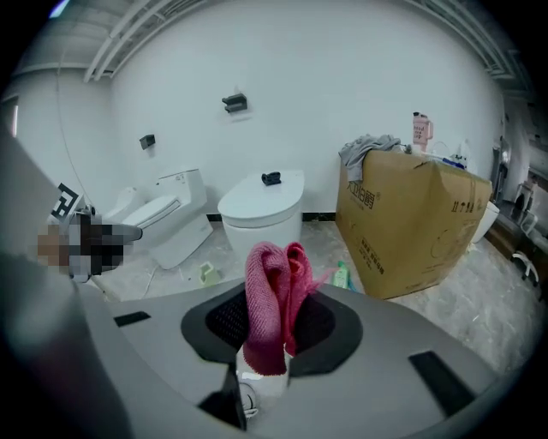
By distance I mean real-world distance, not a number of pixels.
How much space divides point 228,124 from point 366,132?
1085 mm

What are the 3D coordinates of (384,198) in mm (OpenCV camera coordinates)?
(432, -73, 425)

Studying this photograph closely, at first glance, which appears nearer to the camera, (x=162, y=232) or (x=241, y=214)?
(x=241, y=214)

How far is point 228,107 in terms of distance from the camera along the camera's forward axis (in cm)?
76.7

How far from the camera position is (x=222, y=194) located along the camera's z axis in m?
1.175

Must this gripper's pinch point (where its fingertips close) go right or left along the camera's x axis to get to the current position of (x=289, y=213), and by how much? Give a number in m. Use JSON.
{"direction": "right", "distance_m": 0.052}

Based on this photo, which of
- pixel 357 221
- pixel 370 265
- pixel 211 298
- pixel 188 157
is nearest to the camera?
pixel 211 298

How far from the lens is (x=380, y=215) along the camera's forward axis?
46.0 cm

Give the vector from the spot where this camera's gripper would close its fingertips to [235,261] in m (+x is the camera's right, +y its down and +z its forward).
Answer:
(-0.272, 0.252, 0.721)

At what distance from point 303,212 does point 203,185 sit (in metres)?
0.899

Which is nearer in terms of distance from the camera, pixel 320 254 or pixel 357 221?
pixel 357 221

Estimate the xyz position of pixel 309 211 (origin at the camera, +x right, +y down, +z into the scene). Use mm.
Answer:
(302, -49, 1152)

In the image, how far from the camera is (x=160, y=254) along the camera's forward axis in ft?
2.277

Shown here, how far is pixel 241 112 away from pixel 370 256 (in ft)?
4.135

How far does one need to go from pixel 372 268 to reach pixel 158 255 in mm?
1277

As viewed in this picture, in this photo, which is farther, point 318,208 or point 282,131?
point 318,208

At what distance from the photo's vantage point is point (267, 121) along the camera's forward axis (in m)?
0.839

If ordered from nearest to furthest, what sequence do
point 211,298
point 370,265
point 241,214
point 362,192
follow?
1. point 211,298
2. point 241,214
3. point 370,265
4. point 362,192

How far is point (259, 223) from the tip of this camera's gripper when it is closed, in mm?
291

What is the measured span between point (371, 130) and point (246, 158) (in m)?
1.020

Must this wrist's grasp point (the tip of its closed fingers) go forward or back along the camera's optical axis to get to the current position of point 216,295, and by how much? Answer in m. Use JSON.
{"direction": "back", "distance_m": 0.040}

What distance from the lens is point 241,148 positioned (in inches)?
37.72

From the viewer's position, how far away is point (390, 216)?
0.395 meters

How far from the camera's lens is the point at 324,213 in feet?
3.758

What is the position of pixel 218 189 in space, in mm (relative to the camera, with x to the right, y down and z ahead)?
(-544, -262, 1153)

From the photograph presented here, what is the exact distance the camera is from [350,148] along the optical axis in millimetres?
667

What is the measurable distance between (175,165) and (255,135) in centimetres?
88.2
